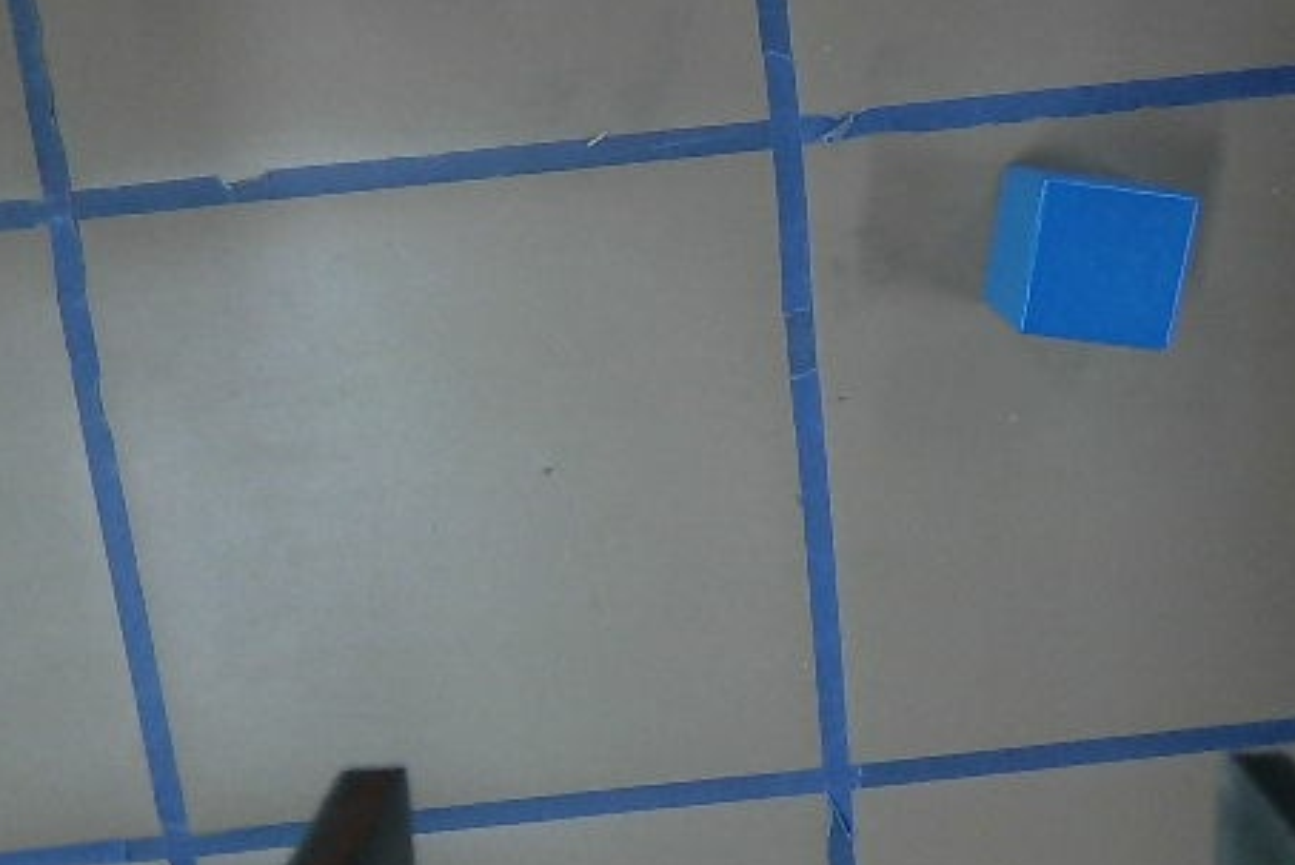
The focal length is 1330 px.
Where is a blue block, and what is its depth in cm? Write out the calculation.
Position in the image: (1091, 252)
Edge pixels: (992, 244), (1181, 275)
Apparent span = √((1181 − 992)² + (275 − 244)²) = 192 px
Actual span ≈ 6.0 cm
Distance = focal length × actual span ÷ apparent span = 1330 × 6.0 ÷ 192 = 41.6 cm
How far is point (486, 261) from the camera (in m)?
0.452
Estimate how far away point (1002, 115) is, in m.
0.448
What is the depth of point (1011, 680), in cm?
48.7
